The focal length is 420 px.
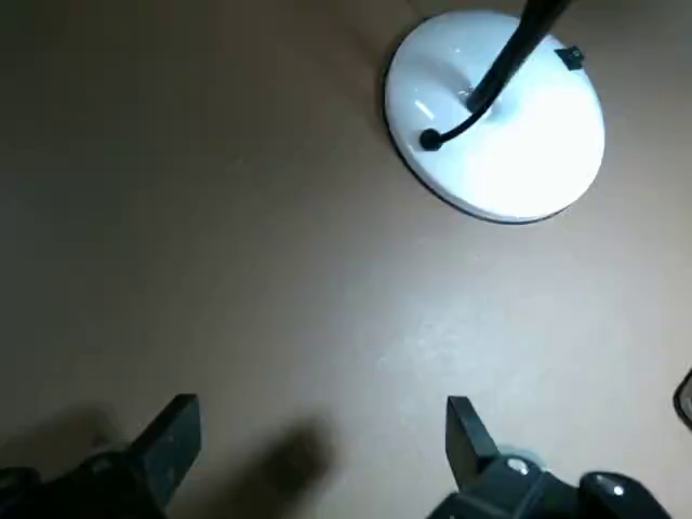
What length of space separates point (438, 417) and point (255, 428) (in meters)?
0.085

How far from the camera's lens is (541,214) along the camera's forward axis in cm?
23.5

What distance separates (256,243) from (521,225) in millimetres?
146

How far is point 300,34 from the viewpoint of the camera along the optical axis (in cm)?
23.8

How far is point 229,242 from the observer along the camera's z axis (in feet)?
0.650

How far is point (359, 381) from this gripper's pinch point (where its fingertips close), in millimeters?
41

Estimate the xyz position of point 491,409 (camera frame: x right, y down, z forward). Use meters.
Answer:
(0.070, 0.070, 0.205)

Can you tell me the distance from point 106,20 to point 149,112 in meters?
0.058

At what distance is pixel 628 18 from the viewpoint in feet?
0.990

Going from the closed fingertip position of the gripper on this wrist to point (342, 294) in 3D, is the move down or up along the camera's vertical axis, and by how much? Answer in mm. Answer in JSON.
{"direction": "up", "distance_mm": 37}

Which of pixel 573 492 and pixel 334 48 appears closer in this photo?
pixel 573 492

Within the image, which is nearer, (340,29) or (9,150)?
(9,150)

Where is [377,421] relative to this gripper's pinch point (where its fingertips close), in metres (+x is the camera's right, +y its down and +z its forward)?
(0.022, 0.021, 0.036)

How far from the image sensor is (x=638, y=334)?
9.16 inches

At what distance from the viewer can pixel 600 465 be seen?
209 millimetres

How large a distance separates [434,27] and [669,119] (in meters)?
0.177

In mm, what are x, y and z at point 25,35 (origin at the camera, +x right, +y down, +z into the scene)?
(-157, -112, 203)

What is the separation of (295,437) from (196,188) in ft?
0.410

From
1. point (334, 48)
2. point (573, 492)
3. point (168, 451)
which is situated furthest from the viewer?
point (334, 48)

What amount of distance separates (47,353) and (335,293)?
0.406ft

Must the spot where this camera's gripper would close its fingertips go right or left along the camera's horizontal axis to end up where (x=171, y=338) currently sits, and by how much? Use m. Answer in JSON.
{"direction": "left", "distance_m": 0.068}

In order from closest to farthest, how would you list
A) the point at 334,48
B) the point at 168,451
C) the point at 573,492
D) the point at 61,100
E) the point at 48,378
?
1. the point at 573,492
2. the point at 168,451
3. the point at 48,378
4. the point at 61,100
5. the point at 334,48

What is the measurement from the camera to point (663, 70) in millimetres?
295

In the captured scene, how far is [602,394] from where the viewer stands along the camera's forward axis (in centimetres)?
21.9

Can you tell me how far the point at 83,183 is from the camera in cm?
19.1

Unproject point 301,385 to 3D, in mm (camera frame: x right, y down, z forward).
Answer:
(-21, 54, 188)
